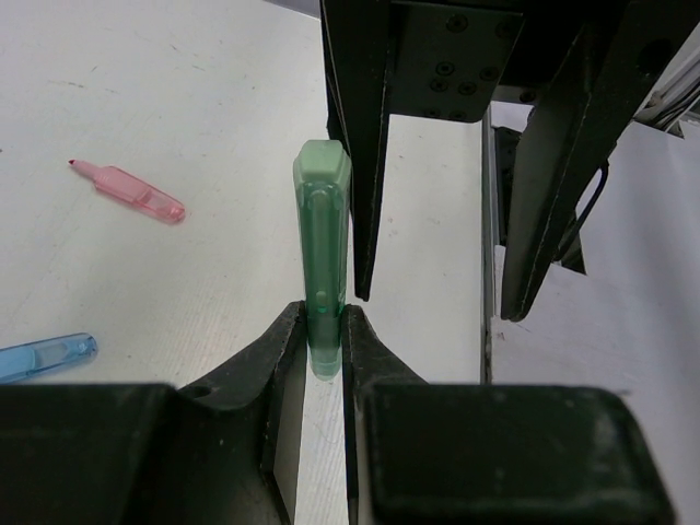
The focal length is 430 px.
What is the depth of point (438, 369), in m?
0.39
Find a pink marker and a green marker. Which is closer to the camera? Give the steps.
Pink marker: at (113, 181), depth ≈ 39.1 cm
Green marker: at (322, 164), depth ≈ 10.4 cm
Compare the depths: 10.4 < 39.1
Answer: green marker
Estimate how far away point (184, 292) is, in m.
0.36
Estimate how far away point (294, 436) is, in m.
0.11
